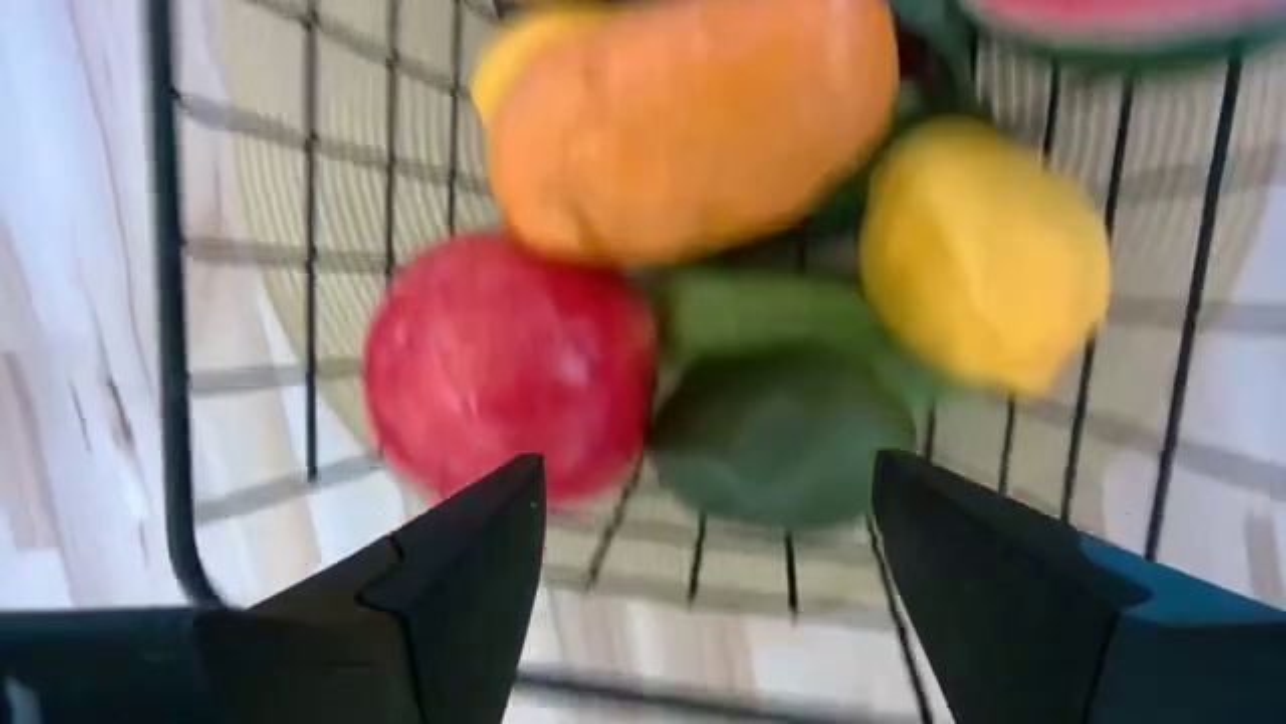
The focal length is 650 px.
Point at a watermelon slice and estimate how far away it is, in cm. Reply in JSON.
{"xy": [1088, 31], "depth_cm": 12.9}
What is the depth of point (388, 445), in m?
0.17
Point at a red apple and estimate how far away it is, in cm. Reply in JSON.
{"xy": [511, 338], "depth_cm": 15.1}
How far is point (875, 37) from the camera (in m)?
0.13
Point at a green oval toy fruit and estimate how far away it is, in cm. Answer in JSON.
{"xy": [778, 421], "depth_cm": 16.2}
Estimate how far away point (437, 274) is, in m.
0.15
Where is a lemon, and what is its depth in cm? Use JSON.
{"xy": [985, 234], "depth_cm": 14.7}
